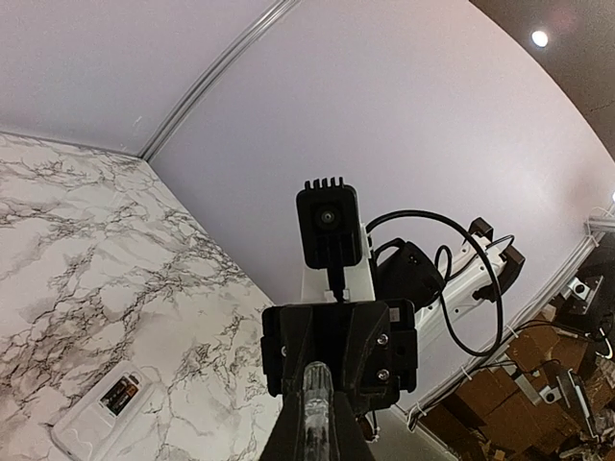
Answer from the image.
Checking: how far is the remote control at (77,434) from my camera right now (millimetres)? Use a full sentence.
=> The remote control at (77,434) appears at a camera distance of 192 millimetres.
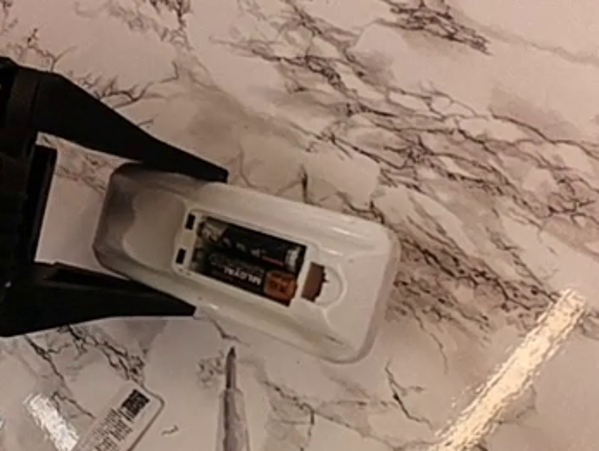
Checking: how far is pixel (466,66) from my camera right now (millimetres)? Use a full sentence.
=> Pixel (466,66) appears at a camera distance of 330 millimetres.
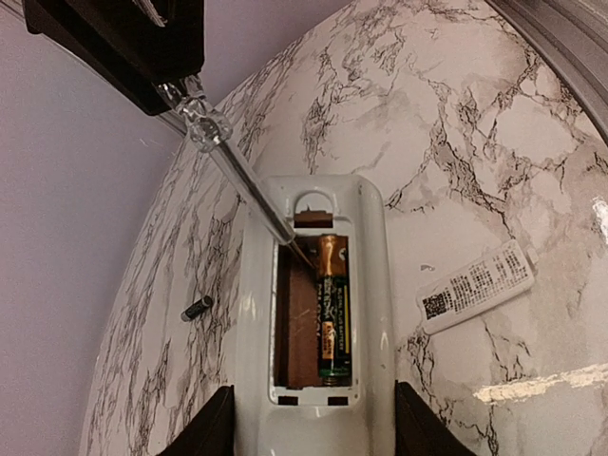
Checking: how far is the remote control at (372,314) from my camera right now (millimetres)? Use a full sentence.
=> The remote control at (372,314) appears at a camera distance of 90 millimetres.
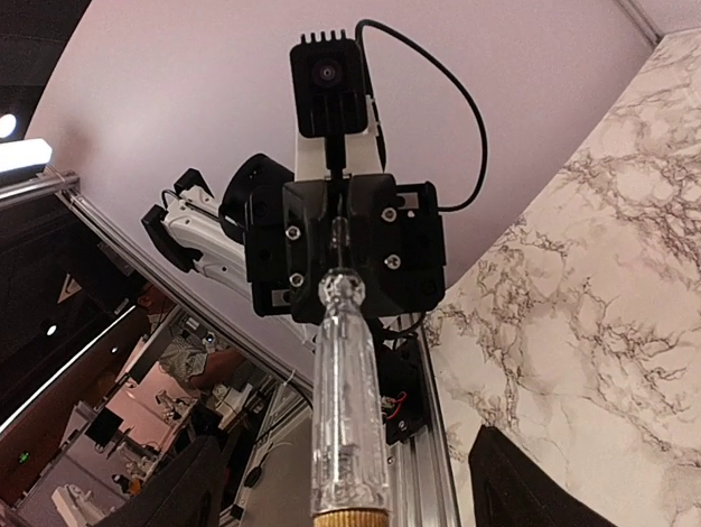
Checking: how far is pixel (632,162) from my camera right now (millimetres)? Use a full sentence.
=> Pixel (632,162) appears at a camera distance of 389 millimetres.
